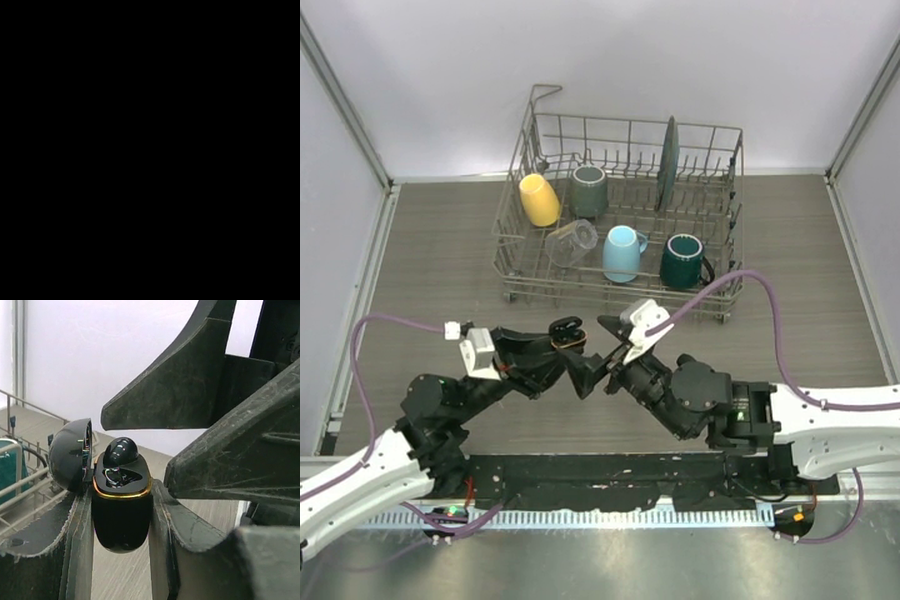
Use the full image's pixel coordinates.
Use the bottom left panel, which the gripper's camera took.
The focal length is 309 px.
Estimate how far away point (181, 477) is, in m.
0.10
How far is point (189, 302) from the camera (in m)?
0.70
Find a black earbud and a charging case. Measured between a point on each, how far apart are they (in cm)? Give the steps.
Black earbud: pixel (121, 450), depth ≈ 13.4 cm
Charging case: pixel (122, 506), depth ≈ 11.3 cm
Gap across the image ≈ 2.0 cm
Depth gap = 13.4 − 11.3 = 2.1 cm
Distance = √(gap across the image² + depth gap²) = √(2.0² + 2.1²) = 2.9 cm
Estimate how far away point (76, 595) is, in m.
0.08
